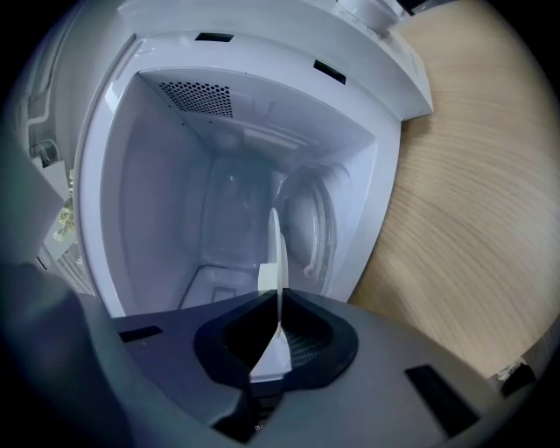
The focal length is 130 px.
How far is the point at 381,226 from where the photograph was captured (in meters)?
0.103

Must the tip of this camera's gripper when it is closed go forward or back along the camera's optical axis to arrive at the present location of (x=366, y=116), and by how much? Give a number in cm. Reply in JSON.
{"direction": "back", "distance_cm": 3.5}

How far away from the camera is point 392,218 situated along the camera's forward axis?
0.101 m

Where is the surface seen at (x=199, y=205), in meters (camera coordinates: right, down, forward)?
(-0.198, -0.048, 0.283)

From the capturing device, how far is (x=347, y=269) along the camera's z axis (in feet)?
0.347

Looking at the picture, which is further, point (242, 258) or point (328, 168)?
point (242, 258)

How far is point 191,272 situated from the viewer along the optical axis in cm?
27.7

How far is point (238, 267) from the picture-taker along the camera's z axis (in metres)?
0.362

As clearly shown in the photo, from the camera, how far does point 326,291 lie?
0.367 feet

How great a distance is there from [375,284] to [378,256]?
2.7 cm

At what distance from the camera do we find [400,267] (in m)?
0.087

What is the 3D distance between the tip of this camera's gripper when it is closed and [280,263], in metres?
0.022

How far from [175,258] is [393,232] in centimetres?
33.2

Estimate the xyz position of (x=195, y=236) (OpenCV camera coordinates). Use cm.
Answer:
(-21.5, 2.8, 29.4)

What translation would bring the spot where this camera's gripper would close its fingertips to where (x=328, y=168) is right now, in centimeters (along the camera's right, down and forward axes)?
(5.9, -11.7, 3.1)

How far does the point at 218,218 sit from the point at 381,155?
0.348 meters

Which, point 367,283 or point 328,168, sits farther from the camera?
point 328,168

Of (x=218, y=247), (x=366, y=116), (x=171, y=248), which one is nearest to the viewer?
(x=366, y=116)

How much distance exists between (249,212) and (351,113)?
1.007 ft

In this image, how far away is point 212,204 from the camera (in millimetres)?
315

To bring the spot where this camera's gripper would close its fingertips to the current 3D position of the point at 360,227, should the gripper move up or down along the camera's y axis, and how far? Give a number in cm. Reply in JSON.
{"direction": "up", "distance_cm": 5.2}

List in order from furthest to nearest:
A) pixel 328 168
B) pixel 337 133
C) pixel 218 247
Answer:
pixel 218 247 → pixel 328 168 → pixel 337 133

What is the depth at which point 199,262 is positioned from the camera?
1.044 feet

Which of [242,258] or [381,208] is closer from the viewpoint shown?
[381,208]

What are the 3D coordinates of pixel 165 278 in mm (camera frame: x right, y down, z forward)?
(-203, 93, 177)

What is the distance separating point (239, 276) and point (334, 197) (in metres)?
0.324

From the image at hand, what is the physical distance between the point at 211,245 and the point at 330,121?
36.7 cm
